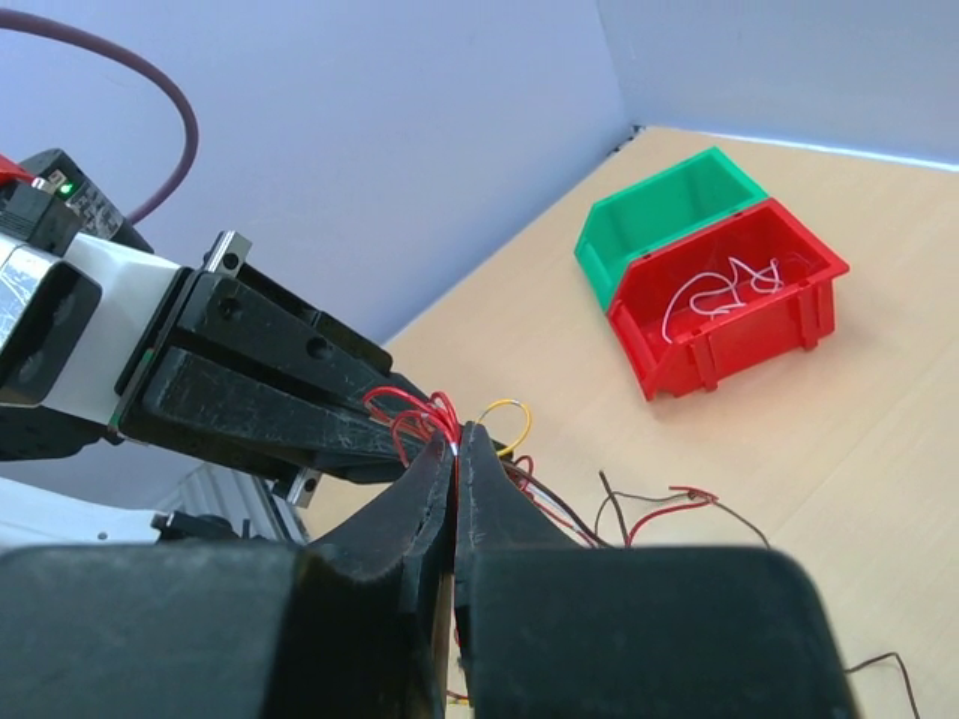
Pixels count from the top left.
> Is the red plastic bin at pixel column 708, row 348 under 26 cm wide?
Yes.
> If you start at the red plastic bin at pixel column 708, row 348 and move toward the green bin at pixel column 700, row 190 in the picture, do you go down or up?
up
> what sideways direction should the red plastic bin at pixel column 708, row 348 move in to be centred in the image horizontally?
left
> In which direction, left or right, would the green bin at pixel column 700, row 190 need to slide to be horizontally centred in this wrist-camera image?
left
